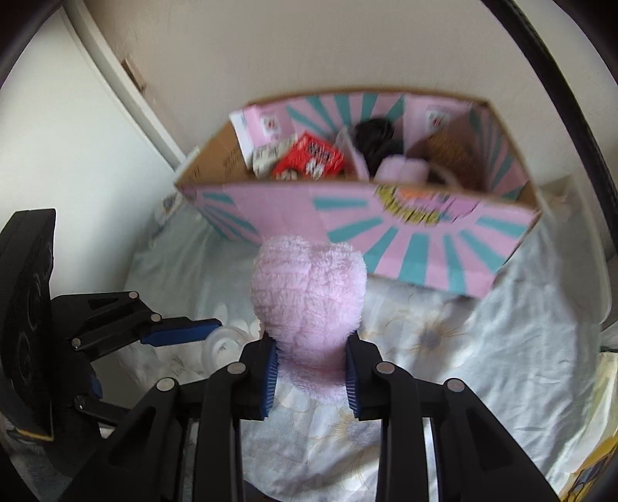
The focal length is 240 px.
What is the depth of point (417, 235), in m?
0.145
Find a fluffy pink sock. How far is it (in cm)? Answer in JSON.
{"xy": [307, 294], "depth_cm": 9.9}
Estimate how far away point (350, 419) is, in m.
0.163
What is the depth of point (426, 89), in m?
0.180
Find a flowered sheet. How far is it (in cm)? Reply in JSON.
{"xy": [483, 348], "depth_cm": 15.0}
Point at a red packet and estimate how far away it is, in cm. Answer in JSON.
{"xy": [309, 162], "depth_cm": 21.2}
